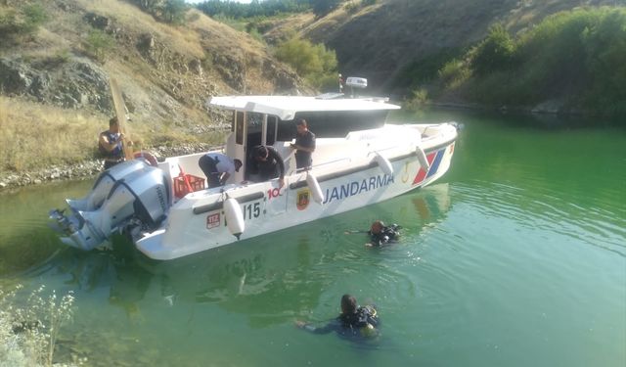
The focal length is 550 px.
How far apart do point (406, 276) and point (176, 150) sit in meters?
10.4

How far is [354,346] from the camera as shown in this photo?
6.27 metres

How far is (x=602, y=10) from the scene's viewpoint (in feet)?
119

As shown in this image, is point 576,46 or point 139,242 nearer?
point 139,242

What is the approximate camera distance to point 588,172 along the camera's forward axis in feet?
52.4

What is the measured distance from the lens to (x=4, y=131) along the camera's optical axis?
44.7ft

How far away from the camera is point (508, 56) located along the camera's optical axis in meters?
42.7

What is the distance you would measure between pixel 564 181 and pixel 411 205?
529 centimetres

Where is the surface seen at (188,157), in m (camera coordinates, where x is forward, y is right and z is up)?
(10.62, -2.41, 0.51)

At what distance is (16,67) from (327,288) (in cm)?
1478

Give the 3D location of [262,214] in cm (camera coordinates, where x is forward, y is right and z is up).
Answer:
(933, -85, -53)

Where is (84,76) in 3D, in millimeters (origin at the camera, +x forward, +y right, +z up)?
(19188, -7961, 3716)

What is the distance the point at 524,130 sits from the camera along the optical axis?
87.4ft

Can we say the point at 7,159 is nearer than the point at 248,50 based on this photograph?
Yes

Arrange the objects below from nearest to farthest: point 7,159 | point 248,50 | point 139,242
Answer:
point 139,242
point 7,159
point 248,50

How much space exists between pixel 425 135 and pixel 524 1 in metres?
46.5

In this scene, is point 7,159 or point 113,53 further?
point 113,53

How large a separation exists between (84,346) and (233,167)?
4.16 meters

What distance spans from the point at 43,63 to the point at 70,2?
22.5 feet

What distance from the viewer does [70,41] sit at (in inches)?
835

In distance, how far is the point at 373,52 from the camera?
63000mm

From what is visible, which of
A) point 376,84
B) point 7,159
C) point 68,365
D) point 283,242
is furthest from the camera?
point 376,84

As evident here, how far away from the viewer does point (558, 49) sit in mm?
38125
